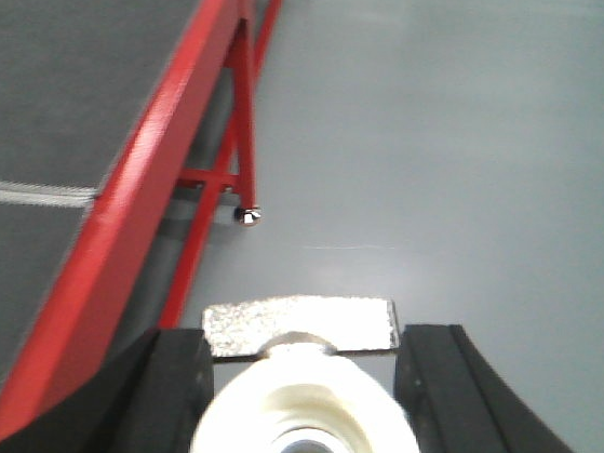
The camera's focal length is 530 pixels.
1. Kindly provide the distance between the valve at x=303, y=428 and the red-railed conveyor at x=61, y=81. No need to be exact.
Approx. 65cm.
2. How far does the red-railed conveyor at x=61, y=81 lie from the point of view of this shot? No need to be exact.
Approx. 66cm.
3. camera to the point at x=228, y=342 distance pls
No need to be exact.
Approx. 31cm.
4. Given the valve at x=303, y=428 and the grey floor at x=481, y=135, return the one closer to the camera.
The valve.
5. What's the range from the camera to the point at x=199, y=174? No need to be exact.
Approx. 155cm.
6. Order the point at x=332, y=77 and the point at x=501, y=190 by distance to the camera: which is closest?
The point at x=501, y=190.
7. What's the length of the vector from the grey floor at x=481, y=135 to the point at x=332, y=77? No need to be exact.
Approx. 59cm.
